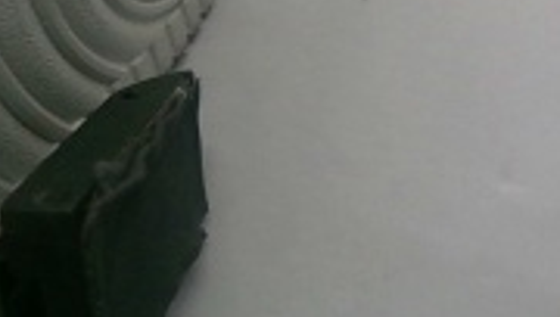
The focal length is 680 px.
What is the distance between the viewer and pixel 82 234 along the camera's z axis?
0.065 meters

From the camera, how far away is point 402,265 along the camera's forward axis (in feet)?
0.338

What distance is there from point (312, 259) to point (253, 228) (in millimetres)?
14

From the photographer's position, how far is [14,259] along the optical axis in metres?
0.067

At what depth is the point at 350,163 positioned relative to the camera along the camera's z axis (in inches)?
4.36

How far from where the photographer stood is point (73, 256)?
0.065m

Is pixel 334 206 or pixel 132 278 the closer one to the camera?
pixel 132 278

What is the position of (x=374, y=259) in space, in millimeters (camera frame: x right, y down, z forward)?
(15, 15, 104)

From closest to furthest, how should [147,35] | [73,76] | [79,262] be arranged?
[79,262] < [73,76] < [147,35]

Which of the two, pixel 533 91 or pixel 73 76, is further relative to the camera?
pixel 533 91

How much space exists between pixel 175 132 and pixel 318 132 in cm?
3.7

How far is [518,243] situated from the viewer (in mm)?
101

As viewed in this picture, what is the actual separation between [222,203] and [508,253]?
43mm

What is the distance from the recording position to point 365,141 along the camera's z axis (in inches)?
4.40

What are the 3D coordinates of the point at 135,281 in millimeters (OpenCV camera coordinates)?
(-14, 12, 74)

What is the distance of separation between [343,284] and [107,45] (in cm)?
4.8

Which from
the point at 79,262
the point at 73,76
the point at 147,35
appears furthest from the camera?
the point at 147,35

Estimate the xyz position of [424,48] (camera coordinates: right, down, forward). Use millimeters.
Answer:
(26, -19, 117)

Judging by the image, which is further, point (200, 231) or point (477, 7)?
point (477, 7)

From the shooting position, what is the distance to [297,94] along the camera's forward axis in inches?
4.60

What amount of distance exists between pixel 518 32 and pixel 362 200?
42mm

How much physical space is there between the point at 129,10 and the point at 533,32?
68 millimetres

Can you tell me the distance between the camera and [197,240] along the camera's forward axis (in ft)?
0.299
